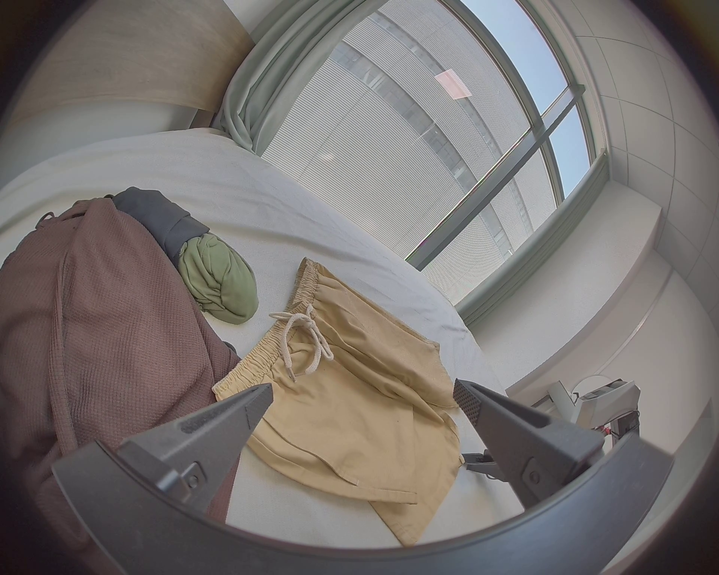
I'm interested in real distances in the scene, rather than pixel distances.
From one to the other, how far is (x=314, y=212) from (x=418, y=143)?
0.882 m

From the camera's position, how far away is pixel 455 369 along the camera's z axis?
578 mm

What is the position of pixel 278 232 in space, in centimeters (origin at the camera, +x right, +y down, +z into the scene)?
(-18.8, -12.9, 42.5)

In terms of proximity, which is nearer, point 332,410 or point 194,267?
point 194,267

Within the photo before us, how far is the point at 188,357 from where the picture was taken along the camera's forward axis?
12.9cm

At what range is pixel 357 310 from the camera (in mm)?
366

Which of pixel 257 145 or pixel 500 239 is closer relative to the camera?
pixel 257 145

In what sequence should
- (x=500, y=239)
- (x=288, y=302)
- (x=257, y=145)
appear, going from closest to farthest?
(x=288, y=302) < (x=257, y=145) < (x=500, y=239)

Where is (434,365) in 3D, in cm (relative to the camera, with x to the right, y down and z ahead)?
(20.5, 21.2, 48.7)

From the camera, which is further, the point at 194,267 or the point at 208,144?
the point at 208,144

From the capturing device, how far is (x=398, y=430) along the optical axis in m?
0.254

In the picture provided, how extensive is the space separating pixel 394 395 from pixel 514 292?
2133 millimetres

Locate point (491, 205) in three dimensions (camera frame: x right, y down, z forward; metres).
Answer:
(1.026, -0.644, 1.268)

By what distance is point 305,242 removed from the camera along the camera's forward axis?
1.576 ft

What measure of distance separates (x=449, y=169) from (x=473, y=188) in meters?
0.281

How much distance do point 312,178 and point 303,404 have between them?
119.8 centimetres

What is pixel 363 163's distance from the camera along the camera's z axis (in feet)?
3.508

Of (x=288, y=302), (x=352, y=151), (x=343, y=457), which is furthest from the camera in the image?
(x=352, y=151)

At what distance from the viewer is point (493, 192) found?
116.7cm

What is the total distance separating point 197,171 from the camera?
0.352 meters

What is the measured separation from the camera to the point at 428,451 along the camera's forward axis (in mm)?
262

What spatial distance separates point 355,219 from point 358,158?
1.308 ft

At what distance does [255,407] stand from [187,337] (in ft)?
0.431
